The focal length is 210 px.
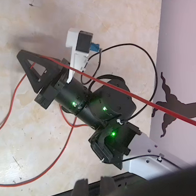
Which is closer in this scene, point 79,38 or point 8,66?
point 79,38

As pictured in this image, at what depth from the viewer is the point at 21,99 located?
0.455m

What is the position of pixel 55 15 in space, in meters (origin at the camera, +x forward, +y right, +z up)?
(0.489, -0.104, 0.188)

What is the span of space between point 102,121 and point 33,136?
0.587ft

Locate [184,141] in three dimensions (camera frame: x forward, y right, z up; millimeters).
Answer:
(848, 333, -150)

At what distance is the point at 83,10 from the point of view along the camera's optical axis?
55.0cm

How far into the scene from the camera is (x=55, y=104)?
1.715 feet

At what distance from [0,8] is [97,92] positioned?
24.6 cm

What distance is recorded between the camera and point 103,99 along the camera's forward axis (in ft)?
1.188

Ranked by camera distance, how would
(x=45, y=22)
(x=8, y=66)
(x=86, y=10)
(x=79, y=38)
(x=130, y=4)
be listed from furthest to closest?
(x=130, y=4) > (x=86, y=10) > (x=45, y=22) > (x=8, y=66) > (x=79, y=38)

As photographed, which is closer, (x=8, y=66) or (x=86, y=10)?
(x=8, y=66)

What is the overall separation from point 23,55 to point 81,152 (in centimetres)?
31.4

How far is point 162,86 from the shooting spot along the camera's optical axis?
90.9 centimetres

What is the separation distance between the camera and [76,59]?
380 mm

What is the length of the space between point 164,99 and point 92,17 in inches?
19.17

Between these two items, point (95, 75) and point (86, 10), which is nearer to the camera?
point (86, 10)

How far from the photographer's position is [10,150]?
17.72 inches

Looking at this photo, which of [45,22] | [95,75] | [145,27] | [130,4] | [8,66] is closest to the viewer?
[8,66]

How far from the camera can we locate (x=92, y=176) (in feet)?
2.117

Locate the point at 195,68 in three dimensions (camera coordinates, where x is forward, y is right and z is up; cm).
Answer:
(82.0, 37.2, 11.1)

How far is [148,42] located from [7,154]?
60.6 cm

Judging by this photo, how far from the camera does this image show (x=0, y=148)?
0.434m

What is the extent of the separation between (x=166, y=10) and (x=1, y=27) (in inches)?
29.10
